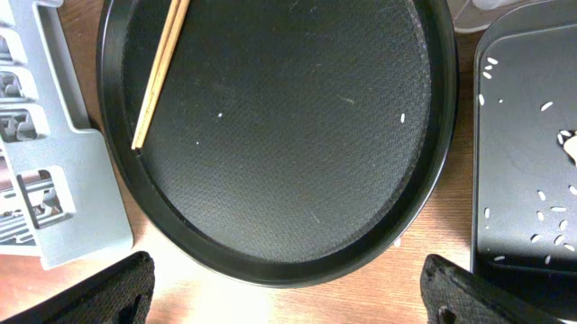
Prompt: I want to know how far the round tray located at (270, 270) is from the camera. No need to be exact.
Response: 31 cm

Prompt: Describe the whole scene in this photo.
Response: A round black tray sits on a wooden surface, with a pair of light wooden chopsticks lying in it near the upper left. To the left is a grey plastic holder with compartments of metal items, and to the right is a dark rectangular tray scattered with small white grain-like pieces. Dark gripper tips show at the two bottom corners.

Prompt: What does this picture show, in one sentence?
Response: It shows a view from above of a round black tray holding chopsticks, between a grey compartmented holder and a dark tray dotted with white bits.

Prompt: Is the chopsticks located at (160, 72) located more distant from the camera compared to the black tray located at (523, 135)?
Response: Yes

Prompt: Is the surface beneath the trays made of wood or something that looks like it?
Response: Yes, it looks like wood.

